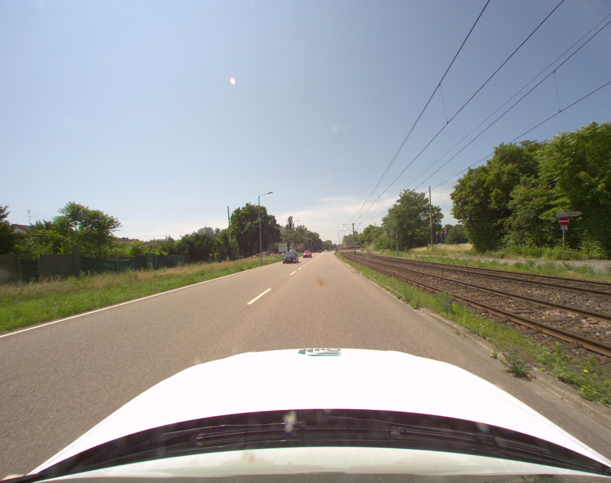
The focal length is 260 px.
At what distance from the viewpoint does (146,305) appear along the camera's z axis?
8.29 meters

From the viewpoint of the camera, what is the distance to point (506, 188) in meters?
25.0

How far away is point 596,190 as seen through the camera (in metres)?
15.6

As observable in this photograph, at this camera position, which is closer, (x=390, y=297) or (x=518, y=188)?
(x=390, y=297)

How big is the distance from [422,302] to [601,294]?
15.4ft

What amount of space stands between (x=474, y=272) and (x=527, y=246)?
47.5 ft

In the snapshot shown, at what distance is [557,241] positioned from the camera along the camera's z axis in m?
19.6

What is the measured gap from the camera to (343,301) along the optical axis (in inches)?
307

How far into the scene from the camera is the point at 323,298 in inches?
330

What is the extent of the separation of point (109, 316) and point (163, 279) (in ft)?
34.0

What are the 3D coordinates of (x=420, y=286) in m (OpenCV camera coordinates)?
(4.47, 1.75, 10.08)

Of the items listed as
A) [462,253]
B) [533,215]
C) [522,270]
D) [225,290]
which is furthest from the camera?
[462,253]

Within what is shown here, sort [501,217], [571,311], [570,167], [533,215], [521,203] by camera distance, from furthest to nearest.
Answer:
[501,217] → [521,203] → [533,215] → [570,167] → [571,311]

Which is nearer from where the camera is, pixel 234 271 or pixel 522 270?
pixel 522 270

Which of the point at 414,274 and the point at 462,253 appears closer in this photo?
the point at 414,274

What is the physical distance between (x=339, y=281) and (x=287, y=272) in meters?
6.97

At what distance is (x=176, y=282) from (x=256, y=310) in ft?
29.0

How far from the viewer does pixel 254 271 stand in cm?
2103

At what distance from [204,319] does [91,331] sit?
2140 mm

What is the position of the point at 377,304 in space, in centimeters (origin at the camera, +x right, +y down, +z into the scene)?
(201, 173, 728)

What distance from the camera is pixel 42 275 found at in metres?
17.6

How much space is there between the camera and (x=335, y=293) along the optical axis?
29.7ft

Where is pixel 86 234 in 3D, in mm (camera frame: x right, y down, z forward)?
(-16179, -440, 20321)
